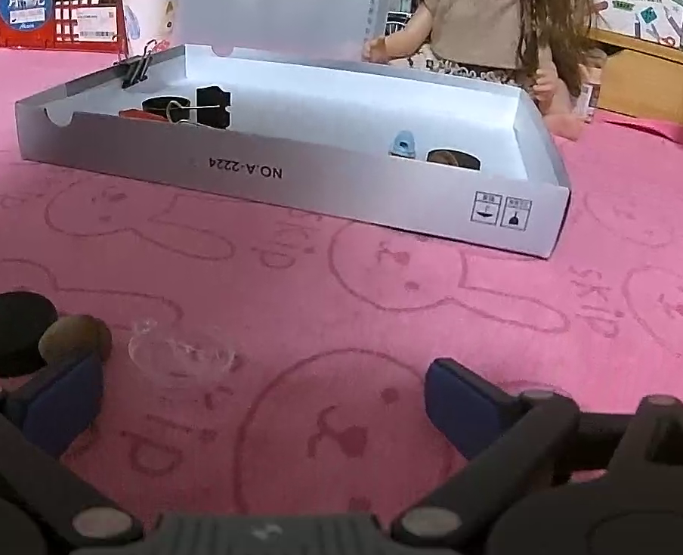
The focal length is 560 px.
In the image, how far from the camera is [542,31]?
17.41 inches

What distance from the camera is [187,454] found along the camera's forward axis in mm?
140

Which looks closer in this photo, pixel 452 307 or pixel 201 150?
pixel 452 307

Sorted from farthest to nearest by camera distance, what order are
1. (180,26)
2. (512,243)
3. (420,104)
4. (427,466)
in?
(180,26) → (420,104) → (512,243) → (427,466)

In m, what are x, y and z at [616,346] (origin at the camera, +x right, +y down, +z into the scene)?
(0.107, 0.028, 0.200)

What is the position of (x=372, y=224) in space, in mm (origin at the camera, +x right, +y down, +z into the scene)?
(15, -24, 259)

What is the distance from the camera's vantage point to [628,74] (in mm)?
502

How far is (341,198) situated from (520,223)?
0.08 meters

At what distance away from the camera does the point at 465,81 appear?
16.66 inches

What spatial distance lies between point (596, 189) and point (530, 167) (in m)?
0.05

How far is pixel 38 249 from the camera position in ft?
0.69

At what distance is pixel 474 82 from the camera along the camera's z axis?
423mm

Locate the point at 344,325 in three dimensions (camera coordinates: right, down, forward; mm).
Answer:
(1, 17, 195)

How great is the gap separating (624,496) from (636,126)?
0.56 meters

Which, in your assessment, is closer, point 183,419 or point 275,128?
point 183,419

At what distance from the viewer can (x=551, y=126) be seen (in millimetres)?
434

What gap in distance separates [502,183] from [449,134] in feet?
0.53

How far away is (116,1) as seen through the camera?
56.0 cm

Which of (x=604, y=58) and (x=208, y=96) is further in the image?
(x=604, y=58)

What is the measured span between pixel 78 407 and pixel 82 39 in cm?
62.7

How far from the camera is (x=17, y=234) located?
0.22 metres

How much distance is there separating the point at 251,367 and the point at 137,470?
0.05 m

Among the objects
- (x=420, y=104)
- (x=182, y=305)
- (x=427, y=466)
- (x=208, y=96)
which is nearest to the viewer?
(x=427, y=466)
